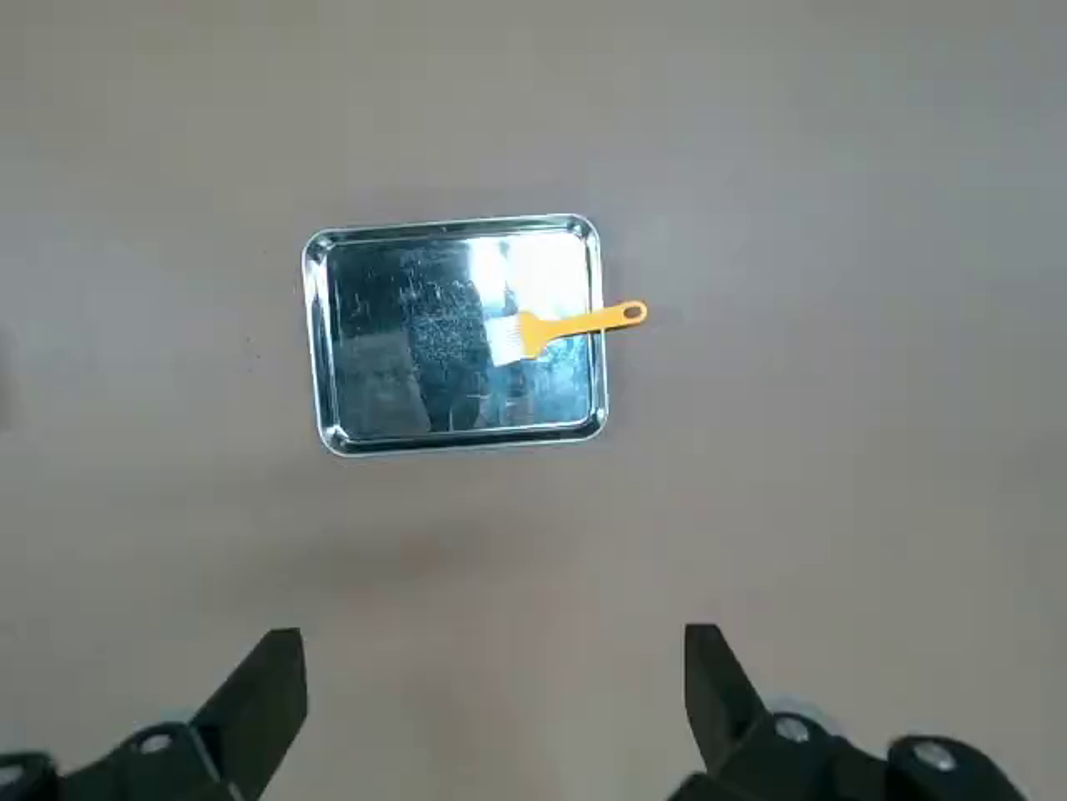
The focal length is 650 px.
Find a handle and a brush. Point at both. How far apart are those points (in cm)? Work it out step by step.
Handle: at (631, 312), depth ≈ 58.3 cm
Brush: at (517, 337), depth ≈ 59.8 cm
Difference in the image plane ≈ 10.5 cm
Depth difference = 59.8 - 58.3 = 1.5 cm
Straight-line distance = √(difference in the image plane² + depth difference²) = √(10.5² + 1.5²) = 10.6 cm
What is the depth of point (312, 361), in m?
0.600
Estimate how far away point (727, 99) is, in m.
0.583
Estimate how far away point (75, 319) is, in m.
0.590
